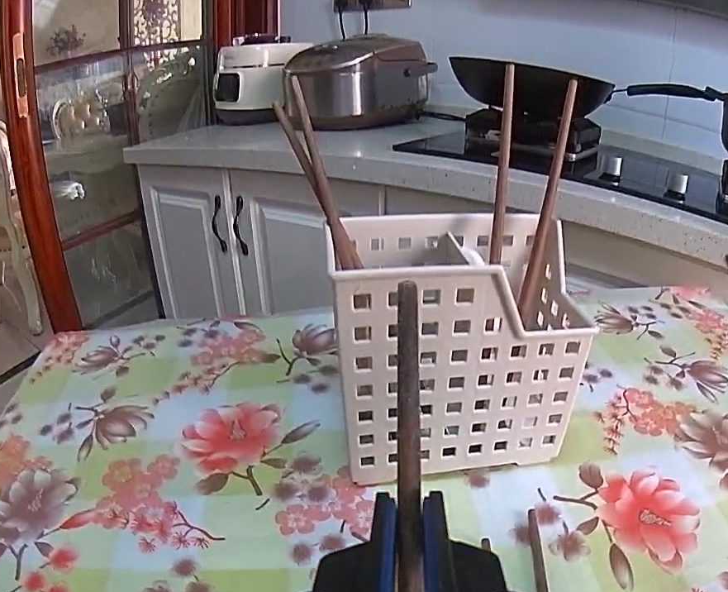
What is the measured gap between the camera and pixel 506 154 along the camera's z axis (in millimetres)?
290

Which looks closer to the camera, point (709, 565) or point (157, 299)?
point (709, 565)

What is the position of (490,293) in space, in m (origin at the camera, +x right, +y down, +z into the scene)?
(0.063, -0.002, 0.249)

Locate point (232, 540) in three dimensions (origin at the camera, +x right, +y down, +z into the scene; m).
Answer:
(-0.081, 0.141, 0.270)

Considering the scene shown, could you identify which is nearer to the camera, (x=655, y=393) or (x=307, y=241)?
(x=655, y=393)

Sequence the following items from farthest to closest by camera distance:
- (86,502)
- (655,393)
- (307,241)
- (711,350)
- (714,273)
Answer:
(307,241) > (714,273) > (711,350) > (655,393) > (86,502)

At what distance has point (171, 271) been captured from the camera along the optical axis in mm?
1296

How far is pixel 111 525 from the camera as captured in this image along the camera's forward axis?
277mm

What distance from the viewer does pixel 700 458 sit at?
309 mm

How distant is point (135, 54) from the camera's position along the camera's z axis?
1285 mm

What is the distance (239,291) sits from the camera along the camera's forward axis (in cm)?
114.4

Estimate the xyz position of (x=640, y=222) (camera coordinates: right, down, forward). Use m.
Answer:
(0.336, -0.102, 0.562)

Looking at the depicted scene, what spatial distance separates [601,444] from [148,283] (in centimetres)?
150.6

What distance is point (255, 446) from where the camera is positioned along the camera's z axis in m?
0.344

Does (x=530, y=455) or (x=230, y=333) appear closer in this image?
(x=530, y=455)

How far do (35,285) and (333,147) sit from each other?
6.080 ft

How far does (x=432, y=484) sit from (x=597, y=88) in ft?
2.464

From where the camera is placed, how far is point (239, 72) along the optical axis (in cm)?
122.2

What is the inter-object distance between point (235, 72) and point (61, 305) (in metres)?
0.771

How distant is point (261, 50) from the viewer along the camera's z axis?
1.207 m

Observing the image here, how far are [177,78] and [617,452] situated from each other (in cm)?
159.1

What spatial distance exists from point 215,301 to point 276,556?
101.9cm

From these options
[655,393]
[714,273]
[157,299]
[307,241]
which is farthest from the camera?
[157,299]
